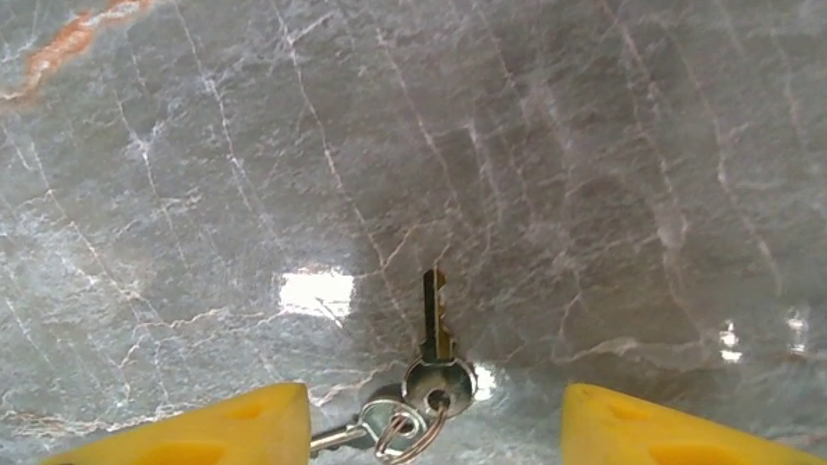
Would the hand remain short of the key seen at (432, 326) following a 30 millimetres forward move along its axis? No
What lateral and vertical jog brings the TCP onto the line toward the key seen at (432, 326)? Just 1 millimetre to the left and 8 millimetres up.
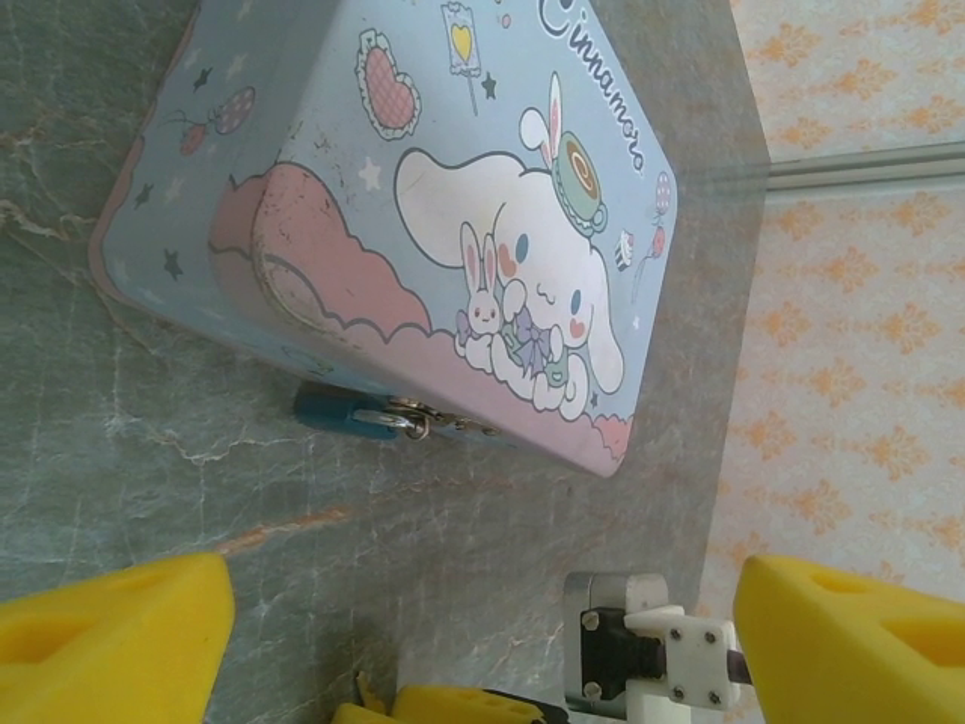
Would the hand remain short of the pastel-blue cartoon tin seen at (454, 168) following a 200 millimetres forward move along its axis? No
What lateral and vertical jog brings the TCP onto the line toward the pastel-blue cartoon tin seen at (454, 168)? Just 7 millimetres to the left and 53 millimetres up.
